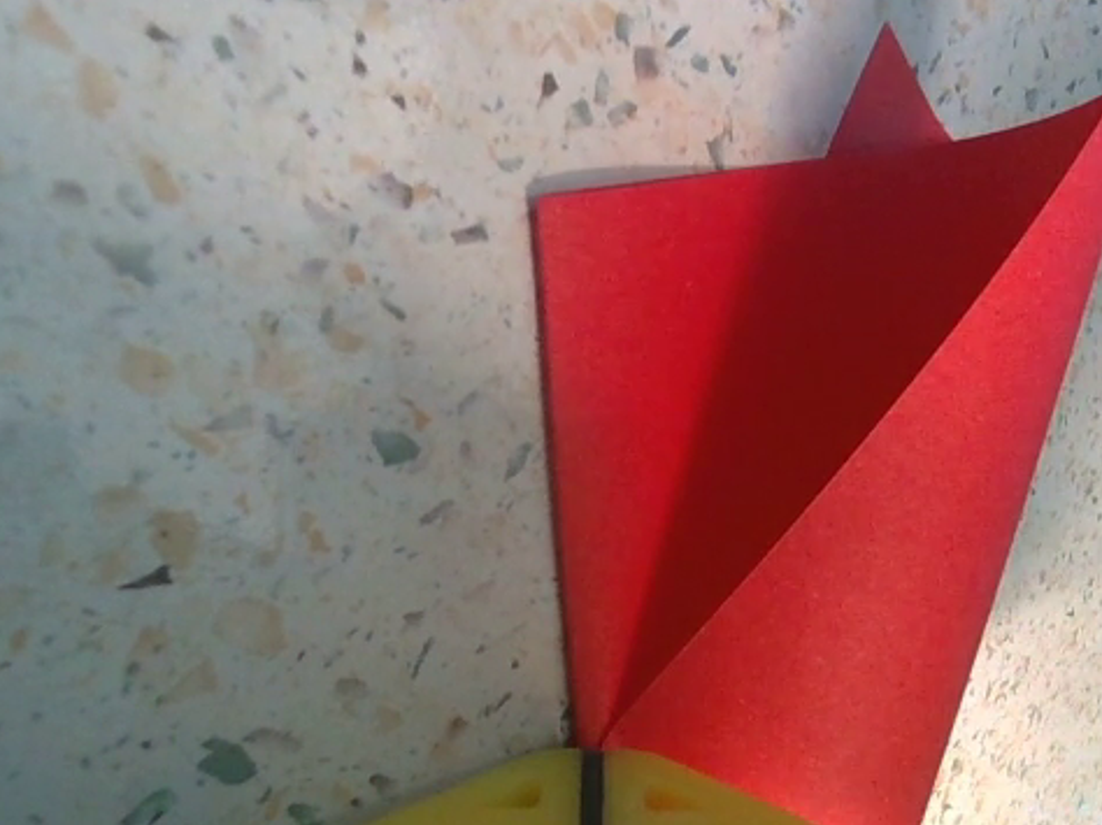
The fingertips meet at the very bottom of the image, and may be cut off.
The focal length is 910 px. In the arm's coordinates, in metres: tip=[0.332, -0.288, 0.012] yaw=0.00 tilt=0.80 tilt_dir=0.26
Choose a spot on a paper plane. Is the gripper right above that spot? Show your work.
Paper plane: at (768, 468)
Spot straight below the gripper: (573, 785)
Error right in the picture ≈ 0.022 m
Error up in the picture ≈ 0.032 m
Picture right, in the arm's axes = (cos(yaw), sin(yaw)) = (cos(0.00), sin(0.00)) = (1.000, 0.000)
Picture up, in the arm's axes = (-sin(yaw), cos(yaw)) = (0.000, 1.000)
Move = error right × picture right + error up × picture up = 0.022 × (1.000, 0.000) + 0.032 × (0.000, 1.000) = (0.022, 0.032) m
Target = tip + move = (0.332, -0.288) + (0.022, 0.032) = (0.354, -0.256) m
Distance to move = √(0.022² + 0.032²) = 0.039 m
Lined up (within 0.02 m)? 0.039 ≥ 0.02, so no
